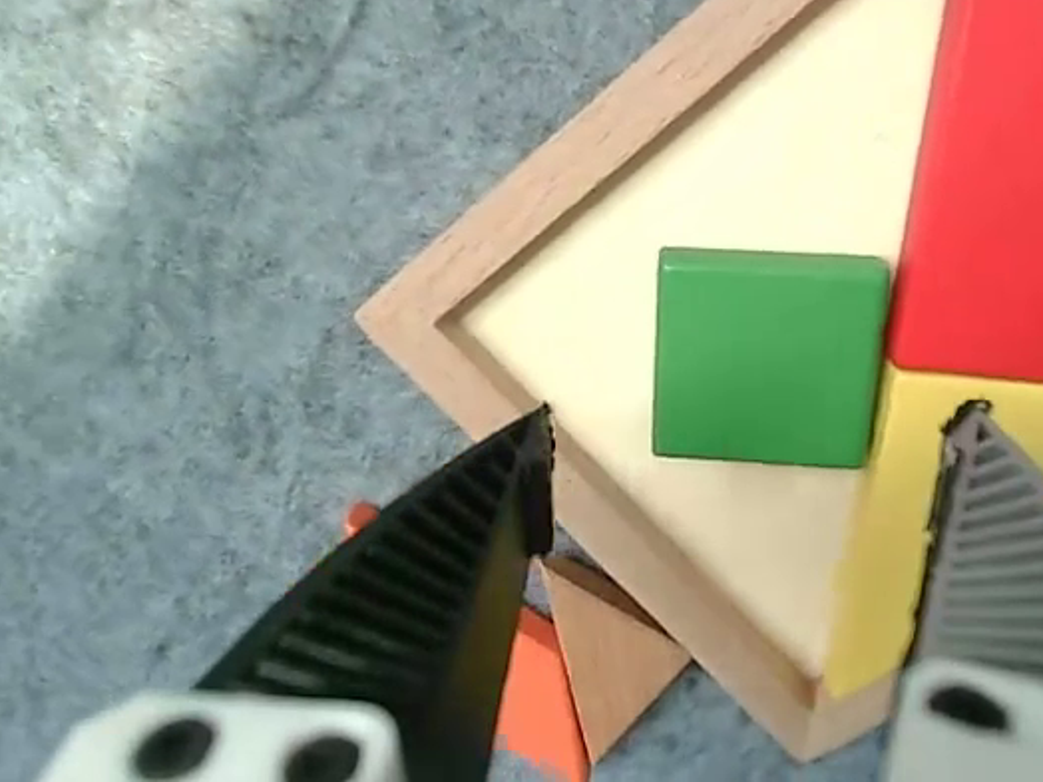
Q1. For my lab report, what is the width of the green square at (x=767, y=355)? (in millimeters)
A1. 36 millimeters

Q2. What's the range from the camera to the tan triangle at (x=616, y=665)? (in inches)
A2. 6.7 inches

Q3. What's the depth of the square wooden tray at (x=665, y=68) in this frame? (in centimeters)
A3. 13.0 centimeters

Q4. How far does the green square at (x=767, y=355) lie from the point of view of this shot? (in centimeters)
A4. 14.3 centimeters

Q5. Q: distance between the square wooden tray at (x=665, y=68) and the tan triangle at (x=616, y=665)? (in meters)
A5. 0.109 meters

